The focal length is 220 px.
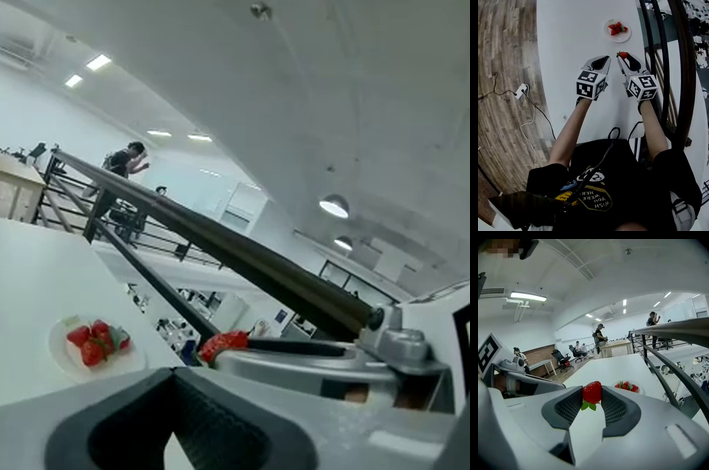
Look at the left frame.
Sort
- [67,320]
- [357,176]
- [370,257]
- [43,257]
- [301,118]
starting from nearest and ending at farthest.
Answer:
[67,320]
[43,257]
[301,118]
[357,176]
[370,257]

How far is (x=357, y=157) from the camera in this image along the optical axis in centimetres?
428.4

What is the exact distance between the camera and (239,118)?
11.432 feet

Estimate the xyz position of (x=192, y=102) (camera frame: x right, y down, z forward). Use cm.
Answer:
(-49.4, -181.0, 280.9)

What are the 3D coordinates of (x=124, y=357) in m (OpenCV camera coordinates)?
(-0.162, 0.188, 0.278)

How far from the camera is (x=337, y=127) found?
12.611ft

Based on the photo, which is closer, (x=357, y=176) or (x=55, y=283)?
(x=55, y=283)

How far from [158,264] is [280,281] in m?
3.09

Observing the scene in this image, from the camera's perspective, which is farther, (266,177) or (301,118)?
(266,177)

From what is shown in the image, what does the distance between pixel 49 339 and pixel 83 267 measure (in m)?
0.30

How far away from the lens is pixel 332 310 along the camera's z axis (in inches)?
14.64

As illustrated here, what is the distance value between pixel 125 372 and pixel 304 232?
282.98 inches

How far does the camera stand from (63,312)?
294 mm

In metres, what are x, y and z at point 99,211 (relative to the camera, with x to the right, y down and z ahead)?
(-0.612, -0.124, 0.898)

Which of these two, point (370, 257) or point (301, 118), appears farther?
point (370, 257)

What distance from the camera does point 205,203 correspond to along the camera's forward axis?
5896 millimetres

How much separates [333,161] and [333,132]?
0.85 metres

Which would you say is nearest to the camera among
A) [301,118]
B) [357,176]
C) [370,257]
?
[301,118]

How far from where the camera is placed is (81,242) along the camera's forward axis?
0.61 meters

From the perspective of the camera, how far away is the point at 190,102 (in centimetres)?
279.3

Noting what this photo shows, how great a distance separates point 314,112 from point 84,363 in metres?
4.52

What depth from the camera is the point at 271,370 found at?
0.11 metres

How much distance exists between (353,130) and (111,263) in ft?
14.51
